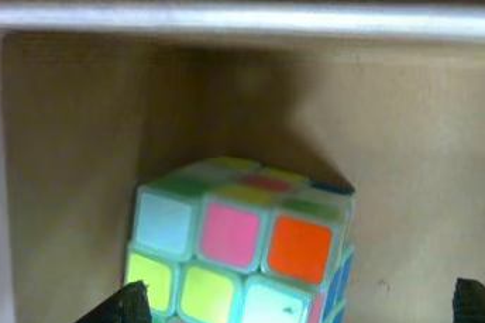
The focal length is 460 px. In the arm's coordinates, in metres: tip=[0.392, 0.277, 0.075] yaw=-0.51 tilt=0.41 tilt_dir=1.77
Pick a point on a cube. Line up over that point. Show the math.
Cube: pixel (251, 289)
Going straight down, the gripper lands at: (316, 261)
Offset right in the image ≈ -0.017 m
Offset up in the image ≈ -0.008 m
Image right, in the arm's axes = (cos(yaw), sin(yaw)) = (cos(-0.51), sin(-0.51)) = (0.873, -0.488)
Image up, in the arm's axes = (-sin(yaw), cos(yaw)) = (0.488, 0.873)
Move = offset right × image right + offset up × image up = -0.017 × (0.873, -0.488) + (-0.008) × (0.488, 0.873) = (-0.019, 0.001) m
Target = tip + move = (0.392, 0.277) + (-0.019, 0.001) = (0.373, 0.278) m
Length of the move = √((-0.019)² + 0.001²) = 0.019 m
Already lined up (within 0.02 m)? 0.019 < 0.02, so yes
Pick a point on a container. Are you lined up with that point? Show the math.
Container: pixel (267, 21)
Going straight down, the gripper lands at: (316, 261)
Offset right in the image ≈ 0.001 m
Offset up in the image ≈ 0.056 m
Image right, in the arm's axes = (cos(yaw), sin(yaw)) = (cos(-0.51), sin(-0.51)) = (0.873, -0.488)
Image up, in the arm's axes = (-sin(yaw), cos(yaw)) = (0.488, 0.873)
Move = offset right × image right + offset up × image up = 0.001 × (0.873, -0.488) + 0.056 × (0.488, 0.873) = (0.028, 0.048) m
Target = tip + move = (0.392, 0.277) + (0.028, 0.048) = (0.420, 0.325) m
Length of the move = √(0.028² + 0.048²) = 0.056 m
Lined up (within 0.02 m)? 0.056 ≥ 0.02, so no
